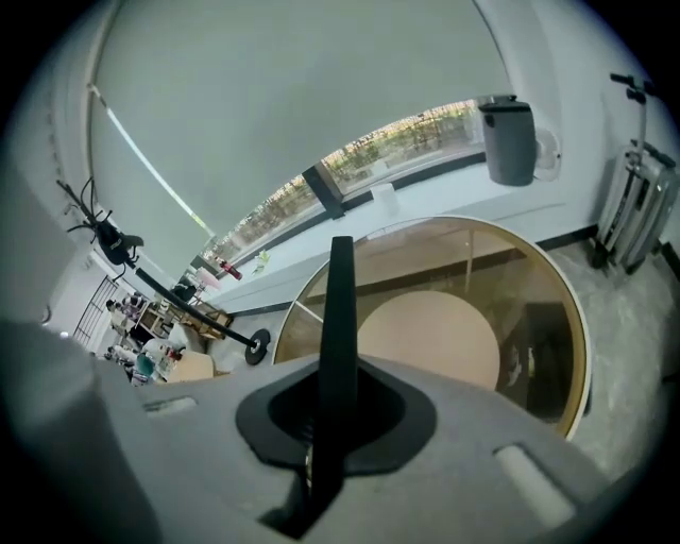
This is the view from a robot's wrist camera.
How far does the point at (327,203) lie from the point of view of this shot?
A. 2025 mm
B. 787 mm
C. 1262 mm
B.
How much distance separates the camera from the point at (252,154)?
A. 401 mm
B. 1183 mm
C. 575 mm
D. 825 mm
C.
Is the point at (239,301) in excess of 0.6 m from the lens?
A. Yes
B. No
A.
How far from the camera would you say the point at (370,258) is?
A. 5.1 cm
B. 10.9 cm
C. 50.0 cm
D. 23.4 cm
C.
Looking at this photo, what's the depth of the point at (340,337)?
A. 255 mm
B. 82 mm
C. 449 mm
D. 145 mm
B.
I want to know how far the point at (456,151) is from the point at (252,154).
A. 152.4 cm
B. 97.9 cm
B.
